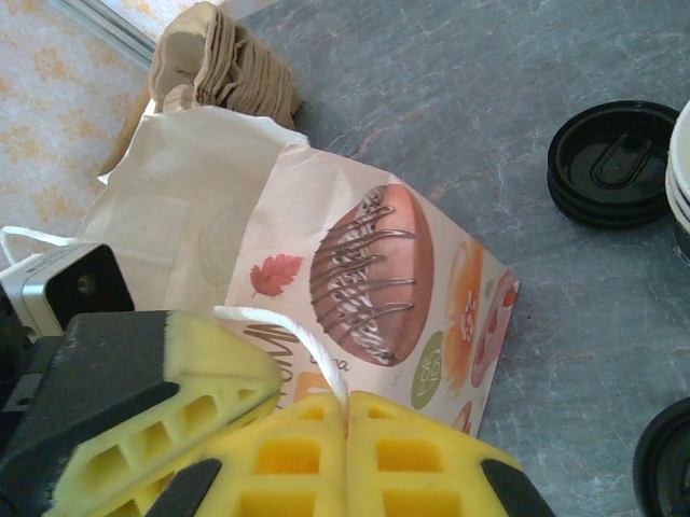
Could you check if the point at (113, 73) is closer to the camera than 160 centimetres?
yes

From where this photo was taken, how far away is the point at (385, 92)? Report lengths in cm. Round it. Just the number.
48

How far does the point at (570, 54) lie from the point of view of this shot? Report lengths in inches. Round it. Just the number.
15

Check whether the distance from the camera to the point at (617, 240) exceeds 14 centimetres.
yes

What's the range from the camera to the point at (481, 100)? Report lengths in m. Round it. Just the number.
0.41

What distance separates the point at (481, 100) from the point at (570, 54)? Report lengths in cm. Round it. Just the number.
8

